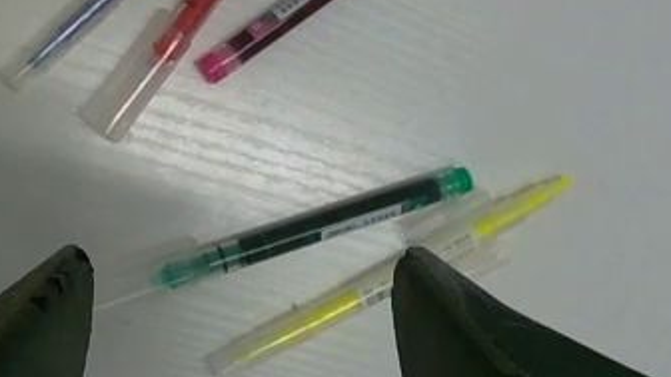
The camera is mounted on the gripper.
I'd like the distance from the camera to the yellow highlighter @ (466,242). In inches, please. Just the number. 10.7
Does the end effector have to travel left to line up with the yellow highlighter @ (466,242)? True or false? False
